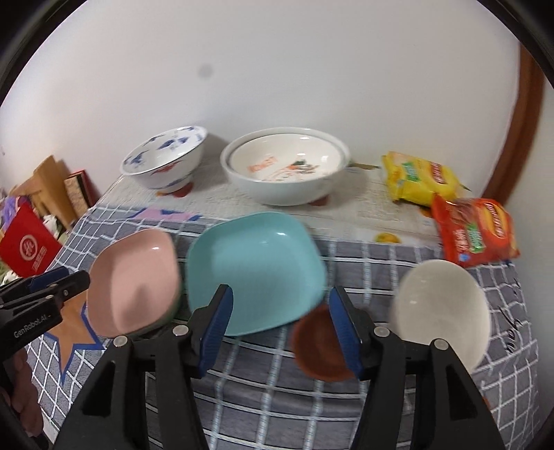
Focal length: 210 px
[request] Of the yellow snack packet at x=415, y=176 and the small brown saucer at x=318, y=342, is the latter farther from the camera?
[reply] no
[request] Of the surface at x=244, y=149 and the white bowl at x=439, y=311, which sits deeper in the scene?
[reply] the surface at x=244, y=149
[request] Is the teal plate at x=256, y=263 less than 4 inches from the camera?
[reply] no
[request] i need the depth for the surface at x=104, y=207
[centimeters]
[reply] about 34.9 centimeters
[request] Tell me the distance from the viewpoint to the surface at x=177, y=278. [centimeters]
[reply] about 21.0 centimeters
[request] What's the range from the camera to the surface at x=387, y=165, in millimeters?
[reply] about 335 millimeters
